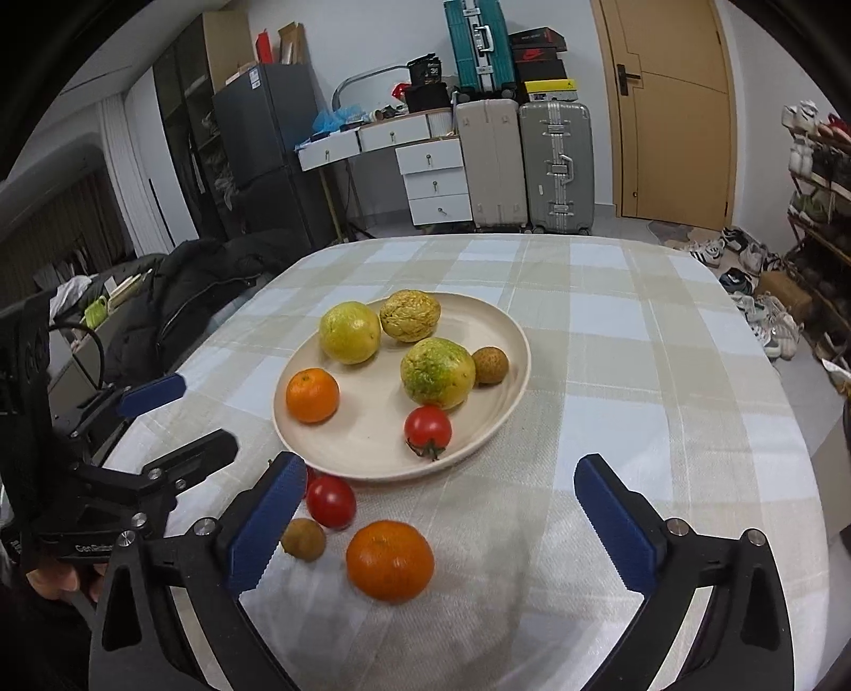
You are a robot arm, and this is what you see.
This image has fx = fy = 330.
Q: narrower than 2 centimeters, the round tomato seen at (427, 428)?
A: No
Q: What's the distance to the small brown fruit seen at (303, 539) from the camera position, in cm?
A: 15.9 centimeters
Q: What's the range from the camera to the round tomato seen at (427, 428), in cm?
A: 20.1 centimeters
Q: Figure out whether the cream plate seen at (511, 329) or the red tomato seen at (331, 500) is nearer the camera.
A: The red tomato
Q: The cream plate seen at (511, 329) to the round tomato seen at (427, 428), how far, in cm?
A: 12.2 centimeters
